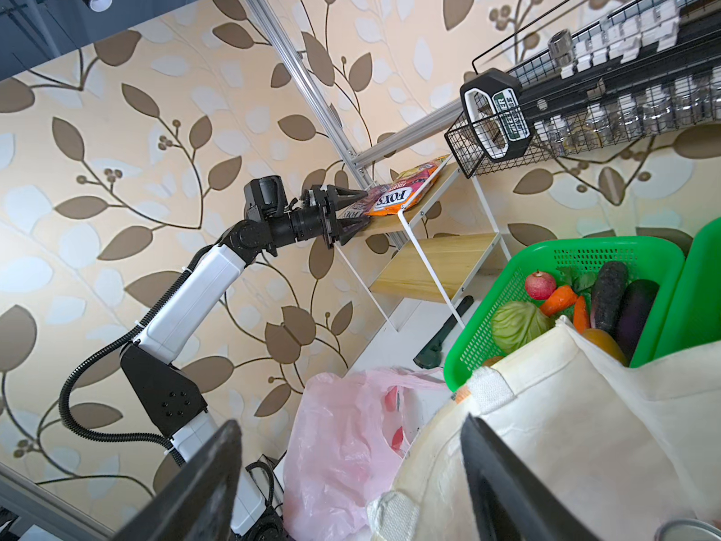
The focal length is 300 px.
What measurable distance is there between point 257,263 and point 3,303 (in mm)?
479

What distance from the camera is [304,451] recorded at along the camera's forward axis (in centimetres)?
58.6

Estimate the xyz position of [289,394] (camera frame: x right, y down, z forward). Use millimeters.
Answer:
(-205, 334, 874)

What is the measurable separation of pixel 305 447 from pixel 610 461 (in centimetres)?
47.2

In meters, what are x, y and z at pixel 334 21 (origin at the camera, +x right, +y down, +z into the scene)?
(-0.062, -0.552, 0.701)

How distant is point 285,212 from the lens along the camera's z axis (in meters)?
0.574

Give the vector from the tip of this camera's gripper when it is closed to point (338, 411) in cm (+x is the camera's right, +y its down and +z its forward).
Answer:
(-4.3, 22.3, 53.2)

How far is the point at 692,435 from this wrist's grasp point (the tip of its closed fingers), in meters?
0.284

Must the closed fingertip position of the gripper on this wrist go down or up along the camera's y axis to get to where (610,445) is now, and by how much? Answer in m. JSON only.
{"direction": "down", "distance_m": 0.117}

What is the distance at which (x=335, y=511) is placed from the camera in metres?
0.533

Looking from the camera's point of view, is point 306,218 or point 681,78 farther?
point 306,218

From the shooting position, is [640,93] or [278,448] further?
[278,448]

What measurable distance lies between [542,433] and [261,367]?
70.0 centimetres

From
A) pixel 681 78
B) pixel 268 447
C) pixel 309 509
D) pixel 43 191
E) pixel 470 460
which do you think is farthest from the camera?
pixel 268 447

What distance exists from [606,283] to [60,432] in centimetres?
106.8

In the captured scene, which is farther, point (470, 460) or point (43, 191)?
point (43, 191)

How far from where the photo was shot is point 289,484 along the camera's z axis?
57.1 cm

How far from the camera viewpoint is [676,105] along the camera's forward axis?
31.4 centimetres

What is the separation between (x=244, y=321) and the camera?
801mm

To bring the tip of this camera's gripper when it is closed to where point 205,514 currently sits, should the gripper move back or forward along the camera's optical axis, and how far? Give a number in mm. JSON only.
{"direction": "back", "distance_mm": 19}

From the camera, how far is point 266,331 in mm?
836

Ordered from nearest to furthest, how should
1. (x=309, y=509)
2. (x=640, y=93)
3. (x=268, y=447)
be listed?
(x=640, y=93) → (x=309, y=509) → (x=268, y=447)

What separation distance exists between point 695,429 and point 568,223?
51.0 centimetres

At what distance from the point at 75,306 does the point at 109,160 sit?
0.298 meters

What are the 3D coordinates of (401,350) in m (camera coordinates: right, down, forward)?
(0.110, 0.201, 0.826)

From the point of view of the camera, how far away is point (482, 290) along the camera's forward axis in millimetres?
811

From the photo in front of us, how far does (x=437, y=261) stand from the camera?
0.718 meters
